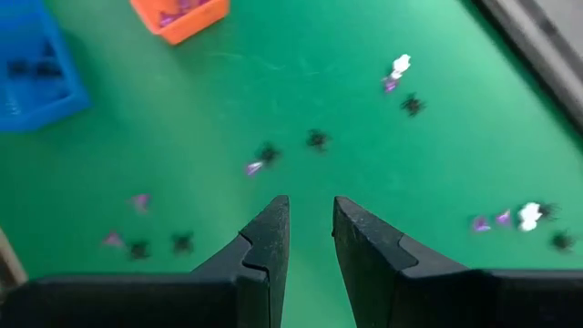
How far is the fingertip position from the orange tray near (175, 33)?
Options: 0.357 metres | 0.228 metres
0.357 metres
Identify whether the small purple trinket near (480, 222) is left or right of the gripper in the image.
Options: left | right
right
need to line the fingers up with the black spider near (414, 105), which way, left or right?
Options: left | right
right
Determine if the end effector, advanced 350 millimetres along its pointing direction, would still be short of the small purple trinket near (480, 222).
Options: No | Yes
No
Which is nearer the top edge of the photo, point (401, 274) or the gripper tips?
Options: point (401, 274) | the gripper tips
the gripper tips
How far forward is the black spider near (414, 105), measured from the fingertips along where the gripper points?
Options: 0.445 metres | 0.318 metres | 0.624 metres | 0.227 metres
0.318 metres
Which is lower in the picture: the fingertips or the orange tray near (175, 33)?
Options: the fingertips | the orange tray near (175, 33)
the fingertips
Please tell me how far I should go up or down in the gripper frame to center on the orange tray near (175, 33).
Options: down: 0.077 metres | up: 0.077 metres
up: 0.077 metres
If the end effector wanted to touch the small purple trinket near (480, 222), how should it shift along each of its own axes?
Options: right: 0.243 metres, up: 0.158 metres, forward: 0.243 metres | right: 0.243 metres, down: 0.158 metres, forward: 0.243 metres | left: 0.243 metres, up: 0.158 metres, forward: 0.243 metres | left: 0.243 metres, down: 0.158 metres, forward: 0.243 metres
right: 0.243 metres, down: 0.158 metres, forward: 0.243 metres
